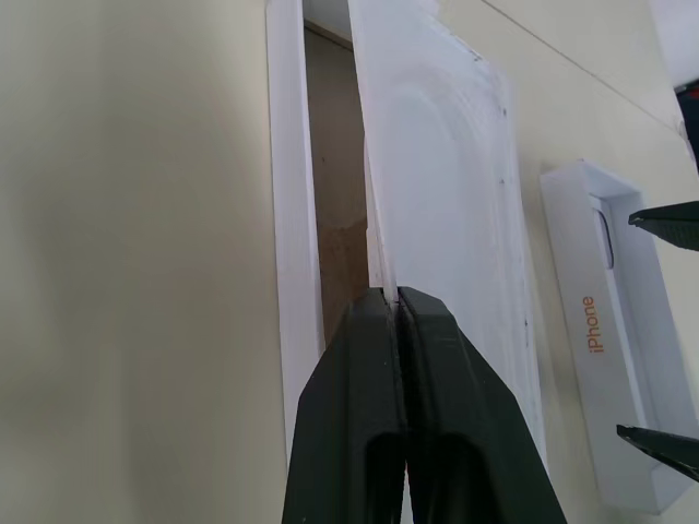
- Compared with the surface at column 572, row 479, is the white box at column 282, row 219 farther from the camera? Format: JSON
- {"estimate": false}
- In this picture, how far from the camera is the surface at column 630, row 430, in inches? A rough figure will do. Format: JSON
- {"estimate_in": 6}
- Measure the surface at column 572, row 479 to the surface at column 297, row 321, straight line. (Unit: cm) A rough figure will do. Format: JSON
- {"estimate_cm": 18}
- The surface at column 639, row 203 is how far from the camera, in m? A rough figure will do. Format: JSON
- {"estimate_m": 0.29}
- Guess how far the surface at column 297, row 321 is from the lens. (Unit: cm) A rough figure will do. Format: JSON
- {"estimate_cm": 12}
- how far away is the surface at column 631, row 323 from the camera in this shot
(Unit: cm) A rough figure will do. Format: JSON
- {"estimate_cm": 29}
